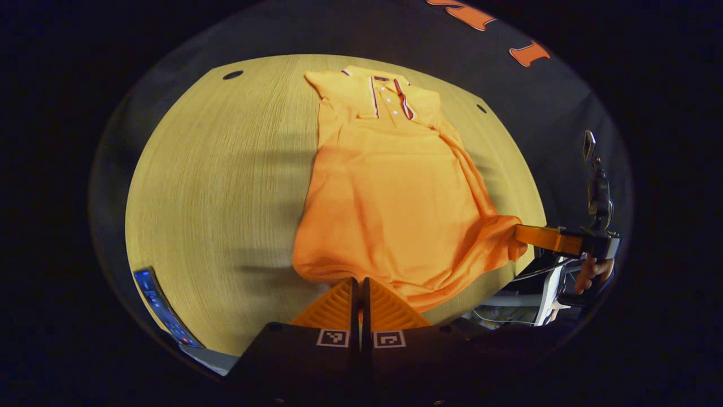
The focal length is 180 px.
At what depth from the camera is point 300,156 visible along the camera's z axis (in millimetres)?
229

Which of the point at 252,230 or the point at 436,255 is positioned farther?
the point at 436,255

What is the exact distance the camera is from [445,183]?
0.281m

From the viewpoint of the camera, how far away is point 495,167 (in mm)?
368

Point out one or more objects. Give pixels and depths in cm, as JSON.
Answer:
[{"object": "wooden table", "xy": [226, 186], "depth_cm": 18.6}, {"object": "orange shirt", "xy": [390, 193], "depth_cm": 24.5}]

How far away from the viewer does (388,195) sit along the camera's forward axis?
0.797 ft

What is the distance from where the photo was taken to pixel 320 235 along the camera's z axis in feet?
0.651

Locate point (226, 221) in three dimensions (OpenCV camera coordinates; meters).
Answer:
(-0.162, 0.021, 0.174)

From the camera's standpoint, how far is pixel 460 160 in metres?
0.310

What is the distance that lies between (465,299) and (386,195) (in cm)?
24.3

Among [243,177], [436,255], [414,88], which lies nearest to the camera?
[243,177]

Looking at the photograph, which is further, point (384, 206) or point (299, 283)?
point (384, 206)

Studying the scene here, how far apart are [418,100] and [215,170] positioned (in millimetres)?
437

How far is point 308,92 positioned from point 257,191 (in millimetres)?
246

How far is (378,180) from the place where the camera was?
248 millimetres

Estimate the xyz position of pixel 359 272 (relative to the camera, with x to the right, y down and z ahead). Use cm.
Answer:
(-0.2, 8.1, 18.4)

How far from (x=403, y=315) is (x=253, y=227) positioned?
0.604 feet

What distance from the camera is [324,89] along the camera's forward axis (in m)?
0.283
